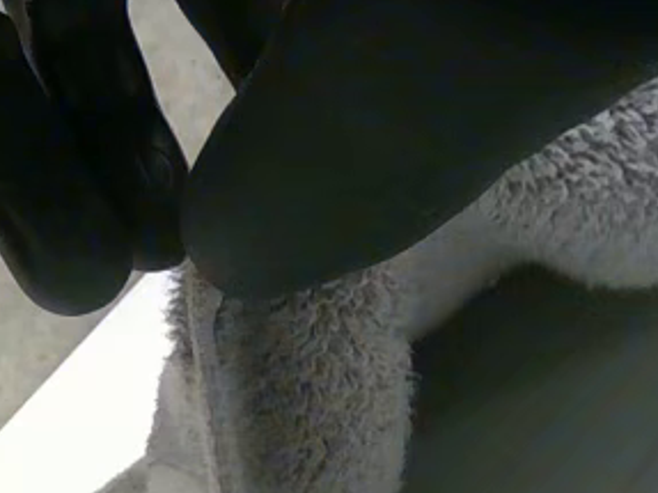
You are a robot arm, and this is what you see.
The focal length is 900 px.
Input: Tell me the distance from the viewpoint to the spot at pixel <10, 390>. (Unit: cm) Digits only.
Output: 68.4
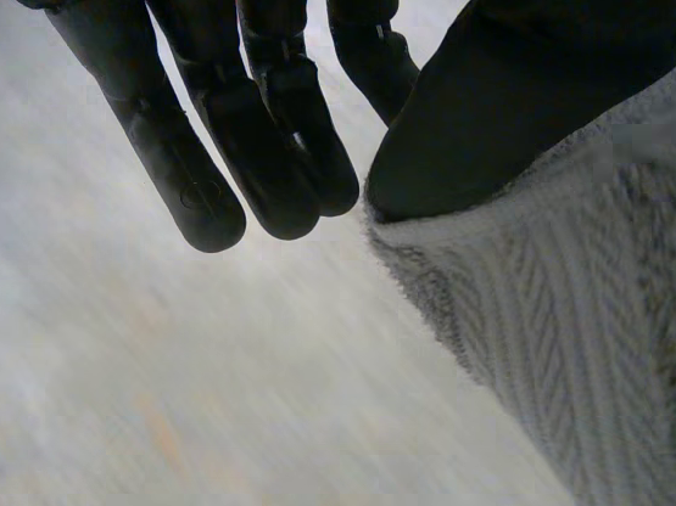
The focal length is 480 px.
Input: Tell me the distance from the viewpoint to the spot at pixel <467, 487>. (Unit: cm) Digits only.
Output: 48.1
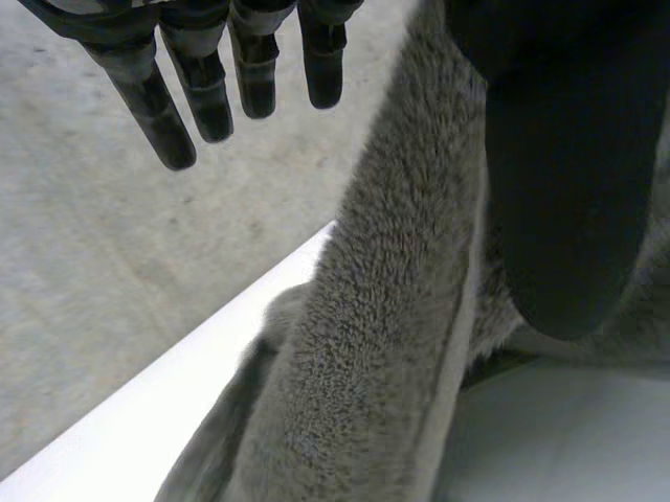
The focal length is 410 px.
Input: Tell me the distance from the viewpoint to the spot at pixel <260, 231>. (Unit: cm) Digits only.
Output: 70.8
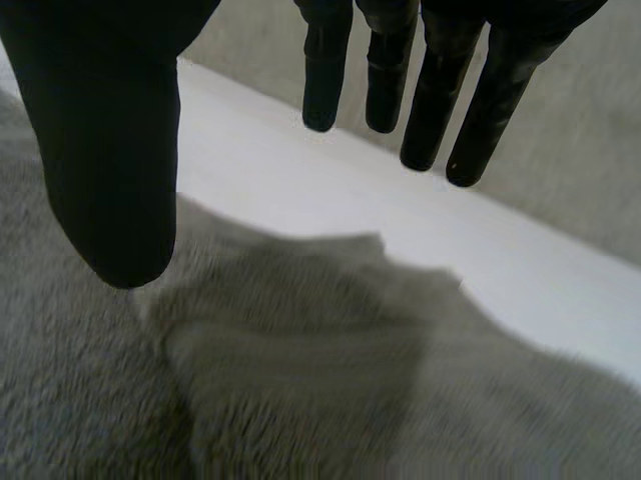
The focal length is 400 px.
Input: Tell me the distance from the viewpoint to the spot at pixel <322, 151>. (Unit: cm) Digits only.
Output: 55.8
